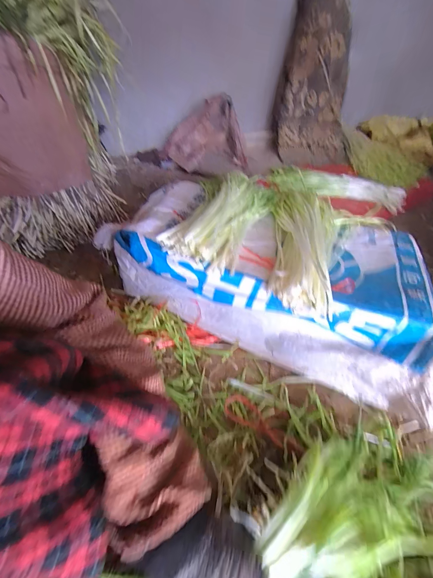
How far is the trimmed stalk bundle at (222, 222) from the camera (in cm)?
67.9
